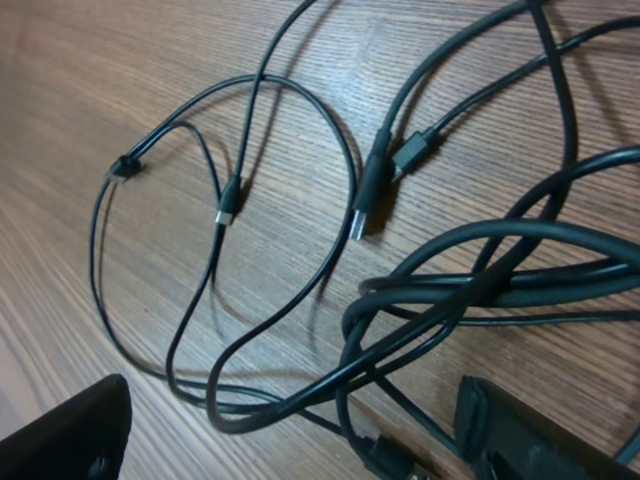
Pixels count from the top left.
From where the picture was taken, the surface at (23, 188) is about 373 mm away.
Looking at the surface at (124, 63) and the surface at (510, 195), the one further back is the surface at (124, 63).
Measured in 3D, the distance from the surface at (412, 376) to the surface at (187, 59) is 229 mm.
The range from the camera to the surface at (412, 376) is 185 mm.
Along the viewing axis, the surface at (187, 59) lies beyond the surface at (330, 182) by 58 mm.
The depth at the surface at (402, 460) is 180 mm.
